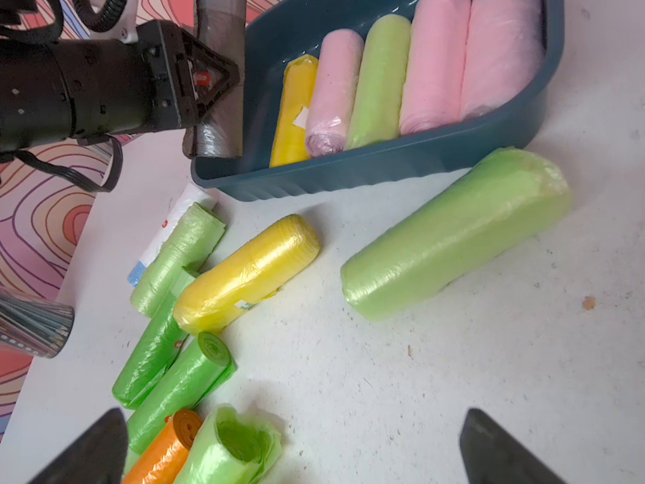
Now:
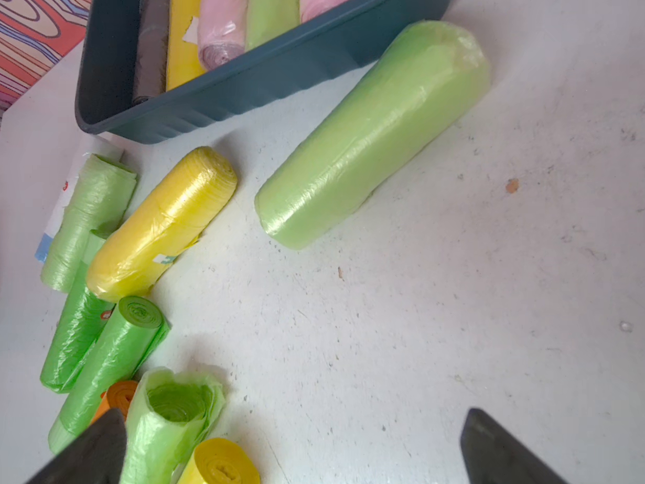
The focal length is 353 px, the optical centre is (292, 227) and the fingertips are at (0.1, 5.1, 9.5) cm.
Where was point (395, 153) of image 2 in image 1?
[476, 253]
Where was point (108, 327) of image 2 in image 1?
[183, 356]
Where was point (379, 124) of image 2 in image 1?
[465, 227]
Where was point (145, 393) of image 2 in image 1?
[214, 424]
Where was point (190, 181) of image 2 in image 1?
[282, 242]
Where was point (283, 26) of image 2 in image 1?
[384, 131]
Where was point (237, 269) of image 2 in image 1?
[309, 327]
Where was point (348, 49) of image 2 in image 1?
[439, 155]
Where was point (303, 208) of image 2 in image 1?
[386, 285]
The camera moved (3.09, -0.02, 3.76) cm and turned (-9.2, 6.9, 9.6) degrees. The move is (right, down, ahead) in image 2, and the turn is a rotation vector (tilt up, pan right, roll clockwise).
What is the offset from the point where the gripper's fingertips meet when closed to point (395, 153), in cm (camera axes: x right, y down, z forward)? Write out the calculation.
Match in image 1: (476, 253)
Lens distortion: small
With the camera's turn undone = (476, 253) rotated by (9.2, -6.9, -9.6) degrees = (423, 170)
Disparity in x = 423 - 395 = 28 px
Pixels from centre = 423 - 292 = 131 px
Depth = (focal length * move right - pixels from centre * move ahead) / disparity = (353 * 3.09 - 131 * 3.76) / 28 = (1090.77 - 492.56) / 28 = 598.21 / 28 = 21.4 cm
Right of the camera ~ 6.2 cm
Down from the camera ~ -4.2 cm
Offset = (right, down, depth) - fingertips = (6.2, -4.2, 21.4) - (0.1, 5.1, 9.5) = (6.1, -9.3, 11.9) cm
Between the fingers? no
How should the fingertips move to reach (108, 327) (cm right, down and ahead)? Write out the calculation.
Match in image 1: (183, 356)
Lens distortion: small
With the camera's turn undone = (183, 356) rotated by (9.2, -6.9, -9.6) degrees = (160, 318)
Disparity in x = 160 - 108 = 52 px
Pixels from centre = 160 - 292 = -132 px
Depth = (focal length * move right - pixels from centre * move ahead) / disparity = (353 * 3.09 - (-132) * 3.76) / 52 = (1090.77 - (-496.32)) / 52 = 1587.09 / 52 = 30.5 cm
Right of the camera ~ -15.9 cm
Down from the camera ~ 8.0 cm
Offset = (right, down, depth) - fingertips = (-15.9, 8.0, 30.5) - (0.1, 5.1, 9.5) = (-16.0, 2.9, 21.0) cm
Between the fingers? no
